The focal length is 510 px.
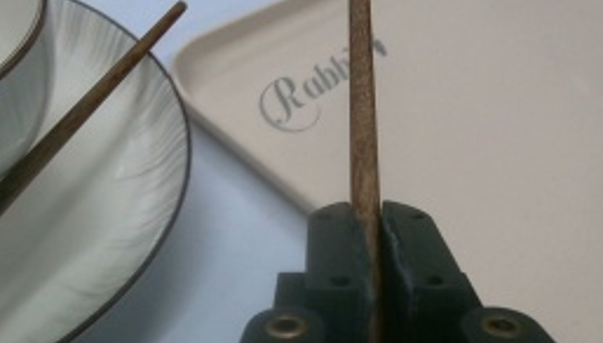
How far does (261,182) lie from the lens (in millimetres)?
216

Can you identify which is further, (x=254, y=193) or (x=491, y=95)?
(x=491, y=95)

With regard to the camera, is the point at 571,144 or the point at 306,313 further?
the point at 571,144

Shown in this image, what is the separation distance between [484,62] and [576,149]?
75 mm

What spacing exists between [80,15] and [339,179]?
12.6 centimetres

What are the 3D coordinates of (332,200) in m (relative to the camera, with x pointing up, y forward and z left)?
(-0.013, 0.216, -0.013)

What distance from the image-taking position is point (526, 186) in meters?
0.249

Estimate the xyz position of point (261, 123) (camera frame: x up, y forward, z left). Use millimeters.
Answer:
(21, 236, 18)

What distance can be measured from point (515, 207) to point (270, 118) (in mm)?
123

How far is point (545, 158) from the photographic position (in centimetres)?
26.7

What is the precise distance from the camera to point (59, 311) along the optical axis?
15.1 cm

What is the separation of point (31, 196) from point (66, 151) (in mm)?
23

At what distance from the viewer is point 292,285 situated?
0.272 feet

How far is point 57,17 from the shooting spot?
0.215m

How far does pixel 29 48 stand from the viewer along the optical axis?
133 mm

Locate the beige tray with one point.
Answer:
[545,167]

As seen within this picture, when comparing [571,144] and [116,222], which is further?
[571,144]

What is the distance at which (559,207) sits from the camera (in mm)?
245
